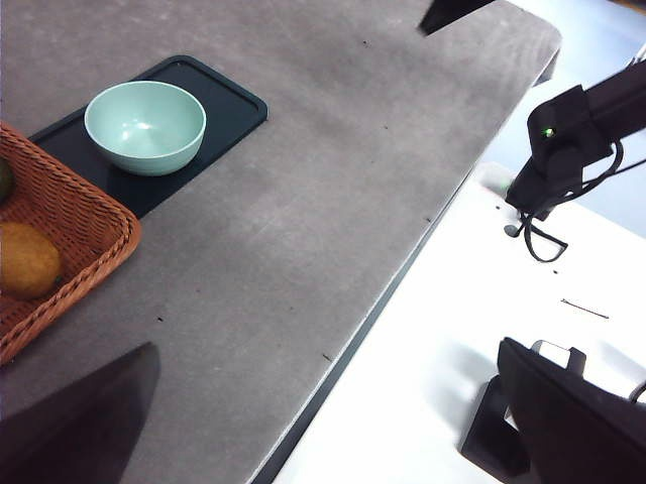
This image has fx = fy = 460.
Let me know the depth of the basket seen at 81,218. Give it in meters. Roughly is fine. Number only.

0.43

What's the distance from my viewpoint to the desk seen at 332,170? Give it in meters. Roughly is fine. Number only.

0.57

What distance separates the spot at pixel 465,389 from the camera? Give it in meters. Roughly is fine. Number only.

0.44

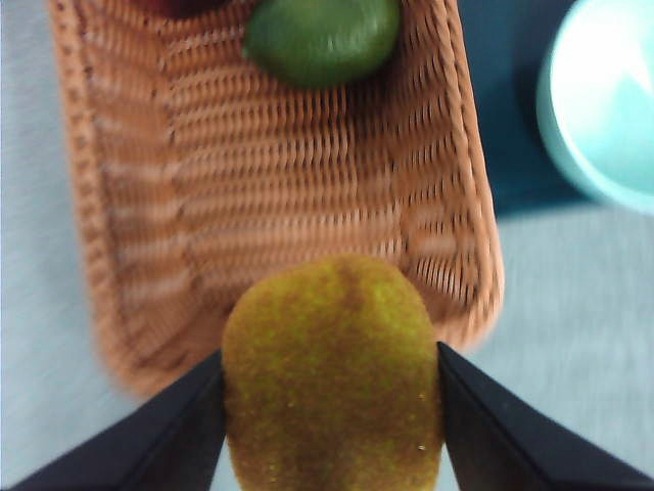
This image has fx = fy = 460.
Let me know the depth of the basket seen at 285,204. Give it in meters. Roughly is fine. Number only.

0.28

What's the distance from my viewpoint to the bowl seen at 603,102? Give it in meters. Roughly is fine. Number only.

0.29

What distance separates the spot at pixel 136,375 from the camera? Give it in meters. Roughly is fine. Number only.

0.22

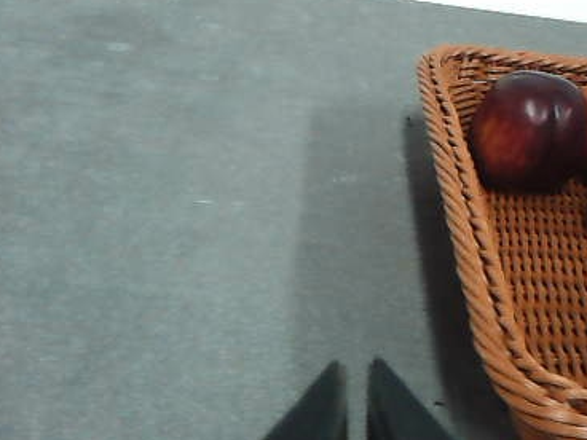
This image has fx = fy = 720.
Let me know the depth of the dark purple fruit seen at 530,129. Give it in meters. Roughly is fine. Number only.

0.36

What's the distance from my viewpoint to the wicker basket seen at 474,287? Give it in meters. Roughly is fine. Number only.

0.24

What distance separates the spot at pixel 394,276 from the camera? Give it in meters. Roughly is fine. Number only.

0.33

